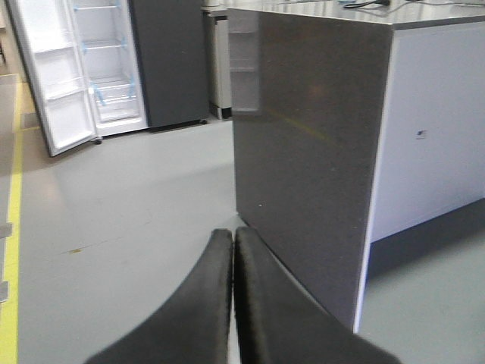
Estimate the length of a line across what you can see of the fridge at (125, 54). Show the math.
Actual span ≈ 113.1 cm
Edges: (29, 78), (202, 35)
Apparent span = √((202 − 29)² + (78 − 35)²) = 178 px
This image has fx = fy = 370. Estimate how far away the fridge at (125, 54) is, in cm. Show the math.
Distance = focal length × actual span / apparent span = 370 × 113.1 / 178 = 235.1 cm
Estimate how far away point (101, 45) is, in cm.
283.5
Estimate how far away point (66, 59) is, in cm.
224.0
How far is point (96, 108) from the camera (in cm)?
257.2
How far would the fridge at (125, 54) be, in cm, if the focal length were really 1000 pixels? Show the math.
Distance = focal length × actual span / apparent span = 1000 × 113.1 / 178 = 635.4 cm
